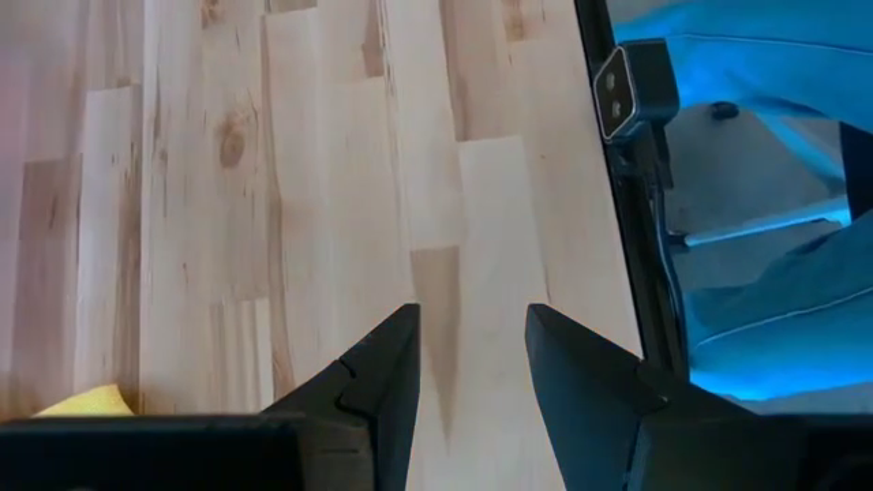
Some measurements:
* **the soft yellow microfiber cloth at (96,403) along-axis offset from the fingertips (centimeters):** 11.8
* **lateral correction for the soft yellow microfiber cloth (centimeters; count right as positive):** -21.7
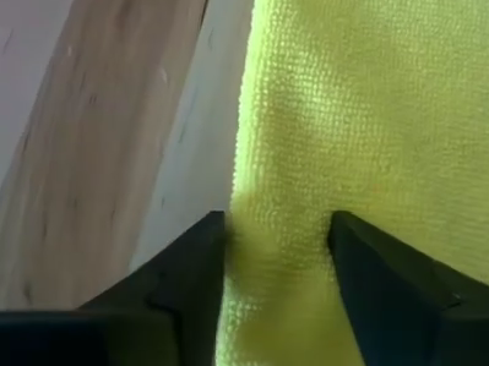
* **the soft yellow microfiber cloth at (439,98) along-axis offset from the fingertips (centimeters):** 1.6
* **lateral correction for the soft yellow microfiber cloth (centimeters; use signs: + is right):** 4.4
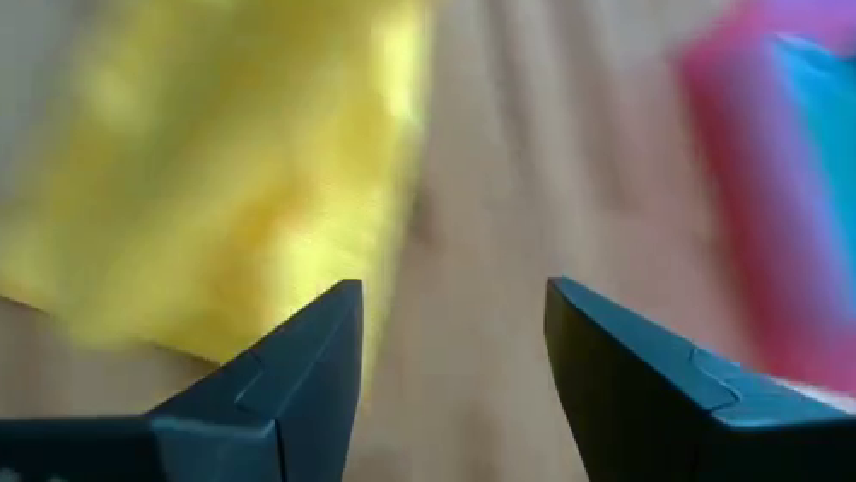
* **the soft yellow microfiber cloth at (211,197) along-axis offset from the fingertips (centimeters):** 12.9
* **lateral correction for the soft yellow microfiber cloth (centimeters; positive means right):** -9.3
